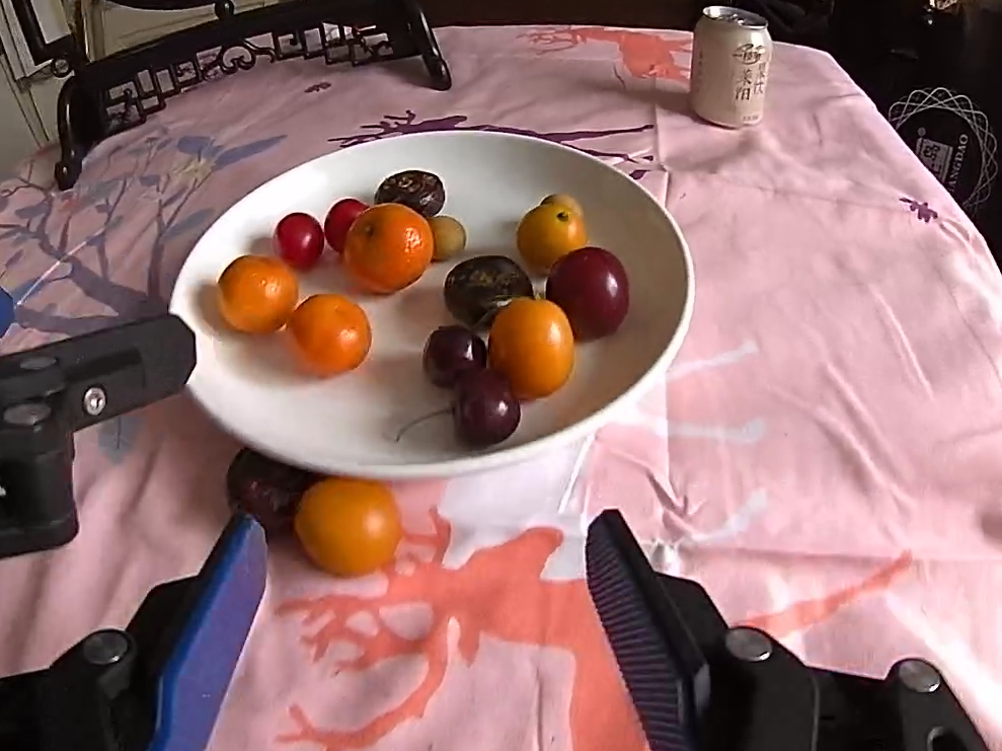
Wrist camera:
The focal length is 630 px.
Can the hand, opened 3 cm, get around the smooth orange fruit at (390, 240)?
no

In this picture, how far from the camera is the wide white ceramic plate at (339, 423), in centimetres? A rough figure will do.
26

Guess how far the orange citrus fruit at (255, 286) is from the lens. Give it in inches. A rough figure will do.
11

